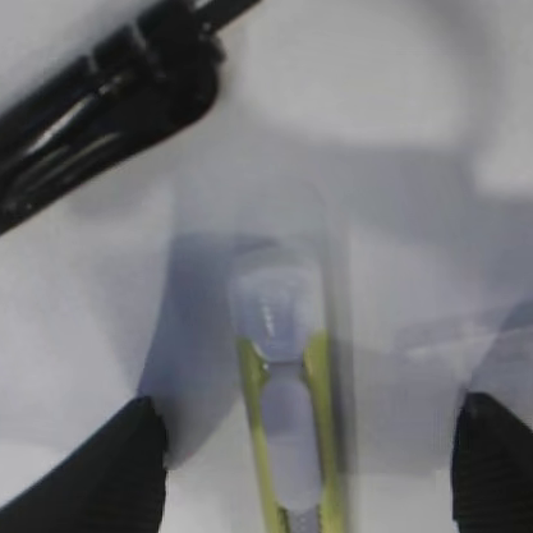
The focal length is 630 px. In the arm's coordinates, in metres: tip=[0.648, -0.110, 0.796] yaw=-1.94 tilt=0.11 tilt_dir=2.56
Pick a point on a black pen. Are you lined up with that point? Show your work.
Black pen: at (147, 82)
Spot straight below the gripper: (304, 414)
Error right in the image ≈ -0.021 m
Error up in the image ≈ 0.064 m
Image right, in the arm's axes = (cos(yaw), sin(yaw)) = (cos(-1.94), sin(-1.94)) = (-0.361, -0.933)
Image up, in the arm's axes = (-sin(yaw), cos(yaw)) = (0.933, -0.361)
Move = error right × image right + error up × image up = -0.021 × (-0.361, -0.933) + 0.064 × (0.933, -0.361) = (0.067, -0.004) m
New position = tip + move = (0.648, -0.110) + (0.067, -0.004) = (0.715, -0.114) m
Length of the move = √(0.067² + (-0.004)²) = 0.067 m
Lined up (within 0.02 m)? 0.067 ≥ 0.02, so no
